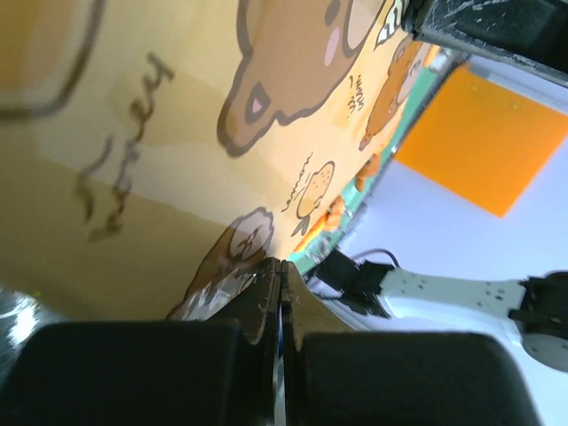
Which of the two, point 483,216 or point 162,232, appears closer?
point 162,232

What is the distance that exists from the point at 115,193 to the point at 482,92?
0.832 metres

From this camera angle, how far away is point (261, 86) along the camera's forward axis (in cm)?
7.3

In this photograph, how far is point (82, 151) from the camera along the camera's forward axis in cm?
4.7

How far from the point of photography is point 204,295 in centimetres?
11.8

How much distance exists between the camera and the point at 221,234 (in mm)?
101

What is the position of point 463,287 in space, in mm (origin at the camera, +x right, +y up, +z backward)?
(237, -95, -457)

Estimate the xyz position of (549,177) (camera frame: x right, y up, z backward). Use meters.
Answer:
(0.547, 0.079, -0.707)

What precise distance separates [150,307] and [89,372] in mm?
63

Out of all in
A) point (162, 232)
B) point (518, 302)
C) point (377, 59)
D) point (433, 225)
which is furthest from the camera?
point (433, 225)

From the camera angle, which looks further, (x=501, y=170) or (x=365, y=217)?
(x=365, y=217)

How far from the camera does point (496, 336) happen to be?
3.4 centimetres

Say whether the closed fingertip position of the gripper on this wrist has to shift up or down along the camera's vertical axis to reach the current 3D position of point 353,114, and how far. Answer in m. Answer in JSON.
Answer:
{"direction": "up", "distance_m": 0.060}

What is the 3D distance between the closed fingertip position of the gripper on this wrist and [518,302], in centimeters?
38.2

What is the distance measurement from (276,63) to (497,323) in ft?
1.491

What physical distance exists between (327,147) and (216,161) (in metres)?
0.071

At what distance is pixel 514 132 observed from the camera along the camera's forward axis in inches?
27.81

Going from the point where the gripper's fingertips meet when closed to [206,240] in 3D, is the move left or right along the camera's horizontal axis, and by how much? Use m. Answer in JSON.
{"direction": "left", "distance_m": 0.020}

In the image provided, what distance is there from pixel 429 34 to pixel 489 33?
0.025 metres

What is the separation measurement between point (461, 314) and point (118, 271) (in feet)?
1.557

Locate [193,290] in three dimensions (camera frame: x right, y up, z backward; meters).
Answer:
(-0.029, -0.023, -0.108)

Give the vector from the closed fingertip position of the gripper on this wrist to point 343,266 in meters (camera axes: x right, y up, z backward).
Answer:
(0.102, -0.067, -0.444)

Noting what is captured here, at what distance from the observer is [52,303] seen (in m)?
0.061

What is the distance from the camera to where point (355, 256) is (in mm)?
944

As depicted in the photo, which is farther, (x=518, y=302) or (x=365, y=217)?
(x=365, y=217)

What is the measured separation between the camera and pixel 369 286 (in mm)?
560

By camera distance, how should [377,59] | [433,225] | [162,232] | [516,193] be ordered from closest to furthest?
[162,232] → [377,59] → [516,193] → [433,225]
